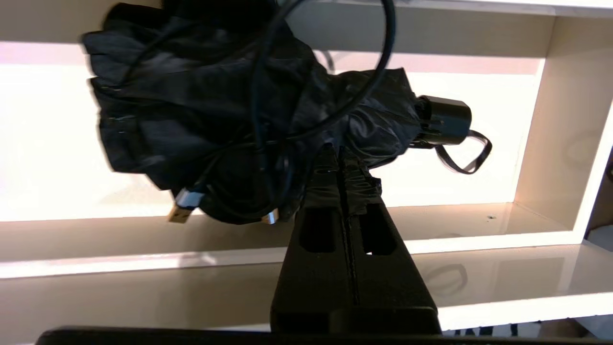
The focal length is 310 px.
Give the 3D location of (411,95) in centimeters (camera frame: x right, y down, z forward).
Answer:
(7.8, -5.9, 23.0)

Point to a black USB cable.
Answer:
(181, 210)

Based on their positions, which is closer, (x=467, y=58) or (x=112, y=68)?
(x=112, y=68)

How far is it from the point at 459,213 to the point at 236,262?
20.7 centimetres

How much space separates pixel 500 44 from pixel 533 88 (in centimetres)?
5.7

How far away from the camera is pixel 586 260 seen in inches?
9.24

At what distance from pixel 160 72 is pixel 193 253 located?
12.2 cm

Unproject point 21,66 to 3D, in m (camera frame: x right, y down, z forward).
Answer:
(-0.196, -0.073, 0.208)

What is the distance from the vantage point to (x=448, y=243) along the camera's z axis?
0.243m

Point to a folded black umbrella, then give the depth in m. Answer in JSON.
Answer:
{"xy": [216, 120], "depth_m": 0.161}

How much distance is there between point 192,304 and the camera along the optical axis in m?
0.182

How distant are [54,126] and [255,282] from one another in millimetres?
188

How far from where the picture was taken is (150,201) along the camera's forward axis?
0.256m

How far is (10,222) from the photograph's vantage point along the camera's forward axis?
245 millimetres

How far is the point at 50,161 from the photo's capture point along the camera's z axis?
0.233 meters

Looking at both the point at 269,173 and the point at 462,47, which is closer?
the point at 269,173

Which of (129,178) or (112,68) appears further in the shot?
(129,178)

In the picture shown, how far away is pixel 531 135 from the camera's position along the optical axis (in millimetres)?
292

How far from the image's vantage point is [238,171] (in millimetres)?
178
